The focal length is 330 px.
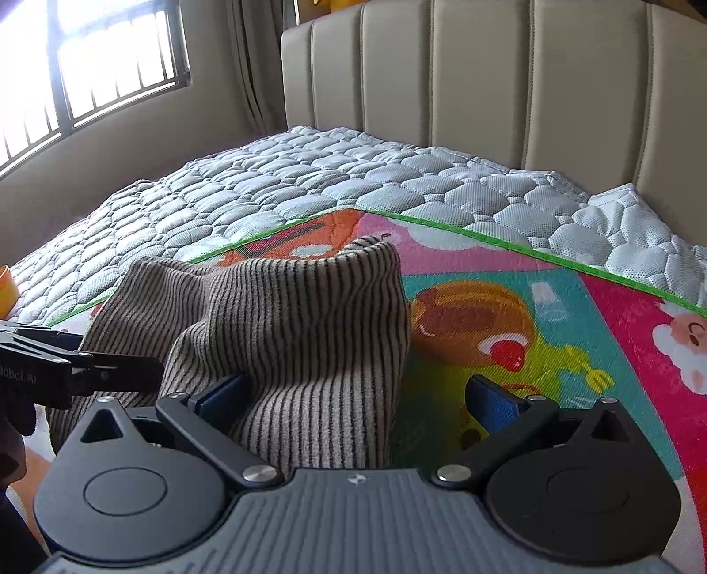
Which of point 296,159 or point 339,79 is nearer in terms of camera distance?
point 296,159

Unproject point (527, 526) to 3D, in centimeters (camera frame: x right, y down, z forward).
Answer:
(2.8, 3.7, 3.9)

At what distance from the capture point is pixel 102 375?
11.4 centimetres

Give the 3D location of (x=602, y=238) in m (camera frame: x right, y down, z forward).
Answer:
(0.271, -0.068, 0.285)

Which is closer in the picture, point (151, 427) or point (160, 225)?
point (151, 427)

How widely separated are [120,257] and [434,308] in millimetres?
406

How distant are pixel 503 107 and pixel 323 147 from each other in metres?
0.36

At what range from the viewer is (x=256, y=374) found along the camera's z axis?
0.13 metres

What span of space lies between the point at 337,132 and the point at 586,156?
0.52m

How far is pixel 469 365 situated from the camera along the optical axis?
0.618 ft

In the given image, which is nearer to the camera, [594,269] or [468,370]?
[468,370]

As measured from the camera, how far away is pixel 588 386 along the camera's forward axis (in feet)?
0.52

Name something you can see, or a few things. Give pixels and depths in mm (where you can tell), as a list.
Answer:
- bright cartoon mat (575, 336): 187 mm
- padded beige headboard (486, 88): 416 mm
- window (88, 75)

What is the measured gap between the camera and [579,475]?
0.156 feet

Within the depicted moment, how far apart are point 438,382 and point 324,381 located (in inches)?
3.48

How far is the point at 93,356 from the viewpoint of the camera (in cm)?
11.2

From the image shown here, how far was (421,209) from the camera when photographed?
355 mm

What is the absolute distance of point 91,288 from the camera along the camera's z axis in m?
0.31
